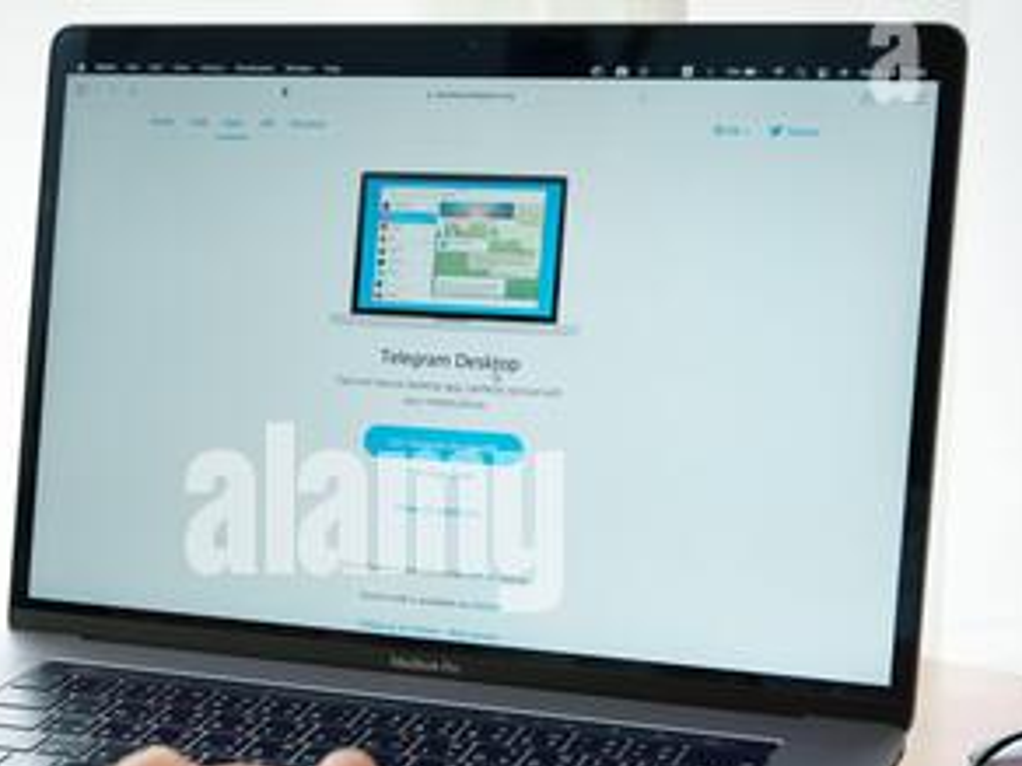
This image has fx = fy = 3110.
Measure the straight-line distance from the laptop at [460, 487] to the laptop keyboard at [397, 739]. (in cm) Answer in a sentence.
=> The Euclidean distance from the laptop at [460, 487] to the laptop keyboard at [397, 739] measures 10.8 cm.
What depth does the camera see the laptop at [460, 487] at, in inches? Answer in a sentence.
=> In this image, the depth of the laptop at [460, 487] is roughly 42.9 in.
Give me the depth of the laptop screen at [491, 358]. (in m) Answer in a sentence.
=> In this image, the depth of the laptop screen at [491, 358] is roughly 1.083 m.
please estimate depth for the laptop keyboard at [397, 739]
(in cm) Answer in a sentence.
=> The camera is separated from the laptop keyboard at [397, 739] by 102.7 cm.
